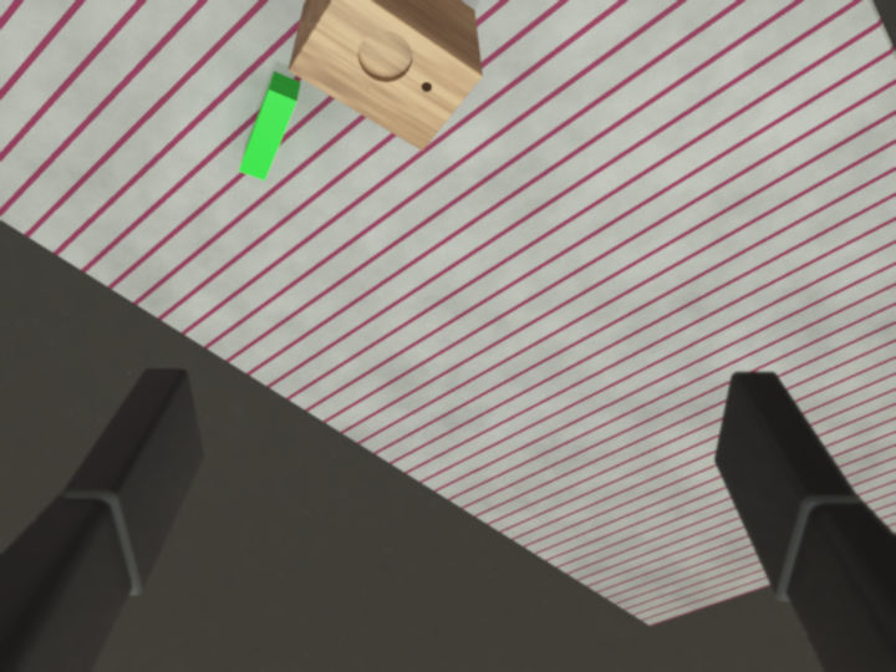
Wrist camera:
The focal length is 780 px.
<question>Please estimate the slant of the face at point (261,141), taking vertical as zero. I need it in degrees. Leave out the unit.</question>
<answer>90</answer>
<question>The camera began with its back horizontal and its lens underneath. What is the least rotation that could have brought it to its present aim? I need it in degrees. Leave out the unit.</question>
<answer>46</answer>
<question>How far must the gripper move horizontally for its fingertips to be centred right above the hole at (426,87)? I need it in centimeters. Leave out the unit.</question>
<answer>8.6</answer>
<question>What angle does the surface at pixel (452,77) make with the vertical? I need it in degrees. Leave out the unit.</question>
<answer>90</answer>
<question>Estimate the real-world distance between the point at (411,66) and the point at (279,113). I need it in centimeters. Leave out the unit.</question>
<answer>11.0</answer>
